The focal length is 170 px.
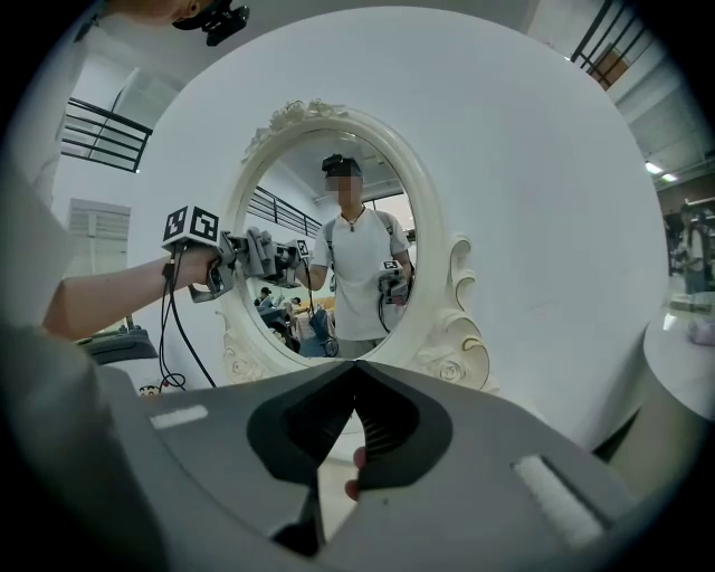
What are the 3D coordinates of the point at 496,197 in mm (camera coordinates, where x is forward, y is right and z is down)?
(240, 248, -154)

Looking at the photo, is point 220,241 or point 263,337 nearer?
point 220,241

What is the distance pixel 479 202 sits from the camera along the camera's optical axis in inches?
9.70

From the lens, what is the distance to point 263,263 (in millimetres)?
357

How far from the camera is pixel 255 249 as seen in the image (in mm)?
341

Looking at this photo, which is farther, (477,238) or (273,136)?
(273,136)

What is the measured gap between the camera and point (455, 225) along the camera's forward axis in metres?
0.257

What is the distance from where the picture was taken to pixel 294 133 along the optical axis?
1.070 feet

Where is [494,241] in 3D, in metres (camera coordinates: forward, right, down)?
(0.247, 0.234, -0.069)

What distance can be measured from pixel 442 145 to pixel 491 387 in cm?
47.3

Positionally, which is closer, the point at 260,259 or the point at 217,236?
the point at 217,236

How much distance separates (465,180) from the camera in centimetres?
24.7

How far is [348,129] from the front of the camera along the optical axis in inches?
11.55

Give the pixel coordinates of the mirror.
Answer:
(325, 256)

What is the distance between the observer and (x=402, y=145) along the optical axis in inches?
10.10

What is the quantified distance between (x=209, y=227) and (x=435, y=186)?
1.265ft

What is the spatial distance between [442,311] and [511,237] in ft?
0.614

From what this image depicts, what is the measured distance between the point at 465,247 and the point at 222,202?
1.881 feet
